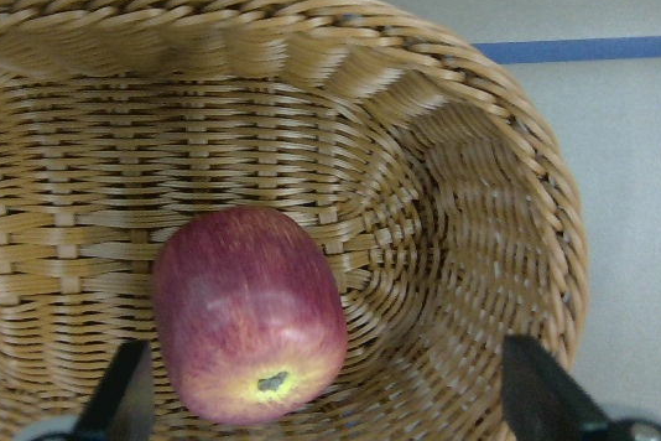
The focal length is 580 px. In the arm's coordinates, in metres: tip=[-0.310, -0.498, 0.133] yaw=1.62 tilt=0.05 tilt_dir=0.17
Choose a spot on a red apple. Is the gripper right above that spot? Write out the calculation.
Red apple: pixel (251, 330)
Going straight down, the gripper lands at: (309, 254)
Error right in the picture ≈ -0.023 m
Error up in the picture ≈ -0.018 m
Picture right, in the arm's axes = (cos(yaw), sin(yaw)) = (cos(1.62), sin(1.62)) = (-0.049, 0.999)
Picture up, in the arm's axes = (-sin(yaw), cos(yaw)) = (-0.999, -0.049)
Move = error right × picture right + error up × picture up = -0.023 × (-0.049, 0.999) + (-0.018) × (-0.999, -0.049) = (0.019, -0.022) m
New position = tip + move = (-0.310, -0.498) + (0.019, -0.022) = (-0.291, -0.520) m
Distance to move = √(0.019² + (-0.022)²) = 0.029 m
Lined up (within 0.02 m)? 0.029 ≥ 0.02, so no
